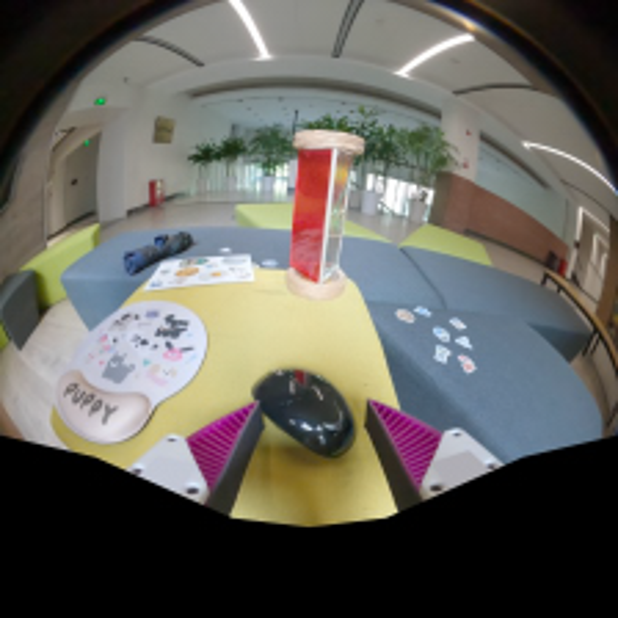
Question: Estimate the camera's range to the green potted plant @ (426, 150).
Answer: Around 3095 mm.

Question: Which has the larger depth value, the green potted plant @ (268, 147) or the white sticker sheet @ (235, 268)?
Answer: The green potted plant.

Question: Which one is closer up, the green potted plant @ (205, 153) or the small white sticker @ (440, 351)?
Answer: The small white sticker.

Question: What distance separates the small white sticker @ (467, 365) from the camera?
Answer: Around 335 mm.

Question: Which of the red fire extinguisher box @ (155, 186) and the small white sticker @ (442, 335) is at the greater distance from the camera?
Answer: The red fire extinguisher box.

